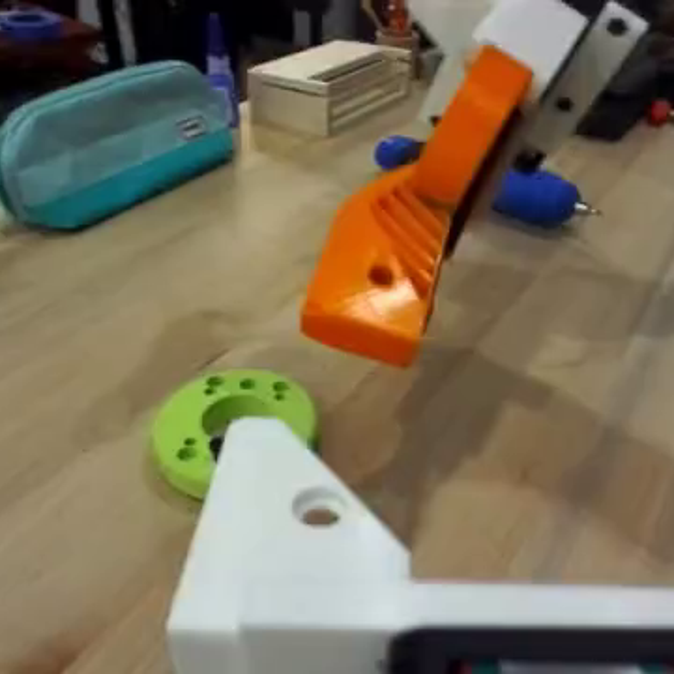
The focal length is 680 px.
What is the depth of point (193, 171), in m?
0.664
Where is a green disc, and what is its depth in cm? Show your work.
Pixel: (234, 394)
Opposite edges: (155, 460), (304, 389)
Size in pixels = √((304 − 155)² + (460 − 389)²) = 165 px
True size ≈ 9.0 cm
Distance = focal length × true size / size in pixels = 680 × 9.0 / 165 = 37.1 cm
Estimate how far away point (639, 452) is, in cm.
40.4
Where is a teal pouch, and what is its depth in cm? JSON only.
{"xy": [105, 141], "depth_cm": 58.5}
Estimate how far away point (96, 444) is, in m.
0.383
